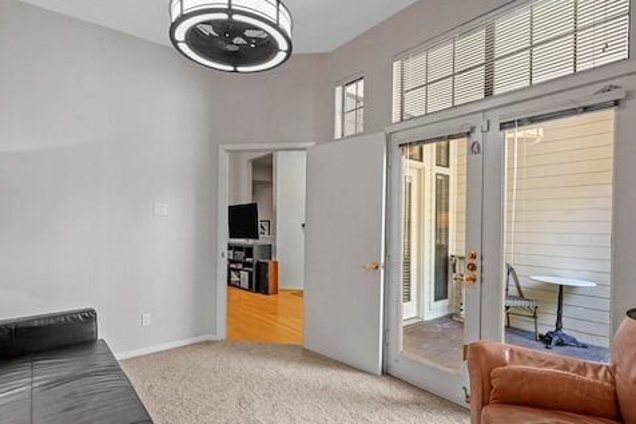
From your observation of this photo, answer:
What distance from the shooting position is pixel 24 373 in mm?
1967

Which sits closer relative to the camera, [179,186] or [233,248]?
[179,186]

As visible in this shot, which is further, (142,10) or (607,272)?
(142,10)

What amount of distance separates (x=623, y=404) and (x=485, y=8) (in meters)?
2.47

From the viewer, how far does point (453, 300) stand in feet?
9.64

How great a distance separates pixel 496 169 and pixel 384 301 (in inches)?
56.4

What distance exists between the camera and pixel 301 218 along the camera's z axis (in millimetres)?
7818

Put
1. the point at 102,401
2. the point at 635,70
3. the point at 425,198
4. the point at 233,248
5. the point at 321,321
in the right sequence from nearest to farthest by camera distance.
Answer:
1. the point at 102,401
2. the point at 635,70
3. the point at 425,198
4. the point at 321,321
5. the point at 233,248

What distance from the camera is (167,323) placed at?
3.81 m

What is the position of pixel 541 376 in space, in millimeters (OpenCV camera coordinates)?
(1000, 739, 1691)

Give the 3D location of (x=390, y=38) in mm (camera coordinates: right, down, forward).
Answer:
(633, -1512, 3387)

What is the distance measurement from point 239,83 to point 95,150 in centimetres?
162

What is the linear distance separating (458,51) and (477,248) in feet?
4.82

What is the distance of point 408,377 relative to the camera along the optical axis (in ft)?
10.1

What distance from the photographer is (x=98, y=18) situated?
3.36m

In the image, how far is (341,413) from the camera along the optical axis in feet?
8.36

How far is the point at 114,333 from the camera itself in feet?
11.5

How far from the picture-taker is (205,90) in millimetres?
4110

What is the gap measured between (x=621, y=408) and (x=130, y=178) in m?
3.88

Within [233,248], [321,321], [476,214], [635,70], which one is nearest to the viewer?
[635,70]

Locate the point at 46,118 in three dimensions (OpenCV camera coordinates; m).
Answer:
(-2.31, -0.79, 3.19)

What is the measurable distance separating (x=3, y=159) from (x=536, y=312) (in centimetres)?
411

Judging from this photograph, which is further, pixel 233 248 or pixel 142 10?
pixel 233 248
